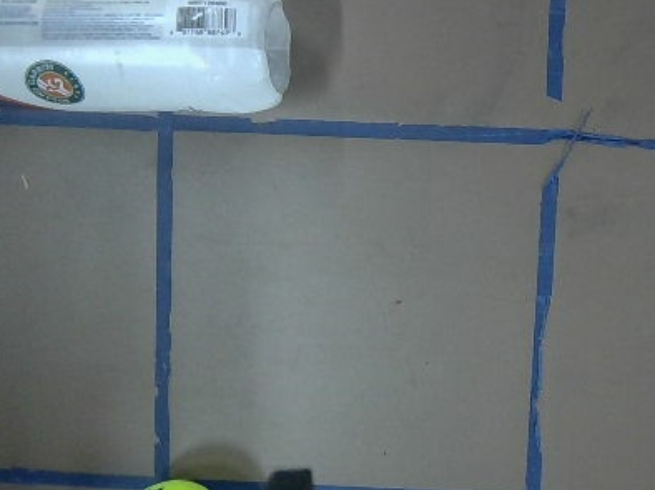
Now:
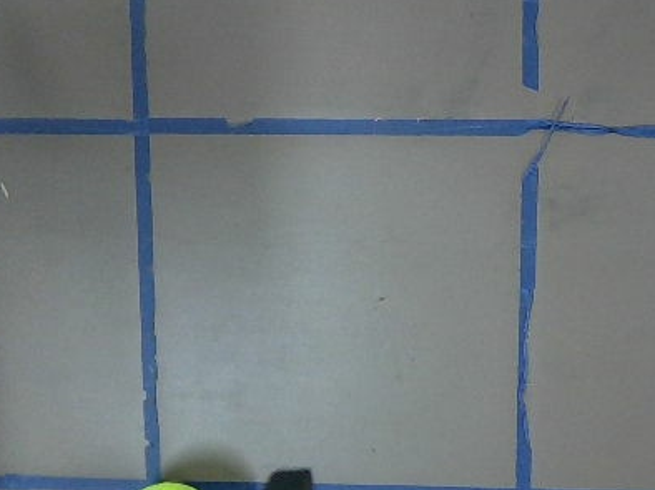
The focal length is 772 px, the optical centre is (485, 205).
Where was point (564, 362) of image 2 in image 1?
[577, 371]
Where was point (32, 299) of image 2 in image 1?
[47, 292]
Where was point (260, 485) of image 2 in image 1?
[262, 485]
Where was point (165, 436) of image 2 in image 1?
[175, 433]
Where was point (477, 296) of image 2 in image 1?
[494, 302]
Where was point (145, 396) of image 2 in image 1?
[157, 392]
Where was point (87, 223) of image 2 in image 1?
[106, 217]
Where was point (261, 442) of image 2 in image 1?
[272, 442]
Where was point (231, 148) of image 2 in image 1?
[255, 147]
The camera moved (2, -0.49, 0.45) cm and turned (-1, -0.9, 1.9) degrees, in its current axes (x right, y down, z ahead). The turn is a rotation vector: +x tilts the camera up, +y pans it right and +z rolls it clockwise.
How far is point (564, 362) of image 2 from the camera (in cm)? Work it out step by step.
Same point in image 1: (577, 371)
Lens distortion: small
Corrected for the turn = (577, 371) rotated by (1, 0.9, -1.9) degrees = (594, 354)
Disparity in x = 594 - 564 = 30 px
Pixels from centre = 594 - 485 = 109 px
Depth = (focal length * move right - pixels from centre * move ahead) / disparity = (772 * 2 - 109 * 0.45) / 30 = (1544 - 49.05) / 30 = 1494.95 / 30 = 49.8 cm
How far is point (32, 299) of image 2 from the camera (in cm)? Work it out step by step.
Same point in image 1: (47, 292)
Lens distortion: small
Corrected for the turn = (47, 292) rotated by (1, 0.9, -1.9) degrees = (67, 292)
Disparity in x = 67 - 32 = 35 px
Pixels from centre = 67 - 485 = -418 px
Depth = (focal length * move right - pixels from centre * move ahead) / disparity = (772 * 2 - (-418) * 0.45) / 35 = (1544 - (-188.1)) / 35 = 1732.1 / 35 = 49.5 cm
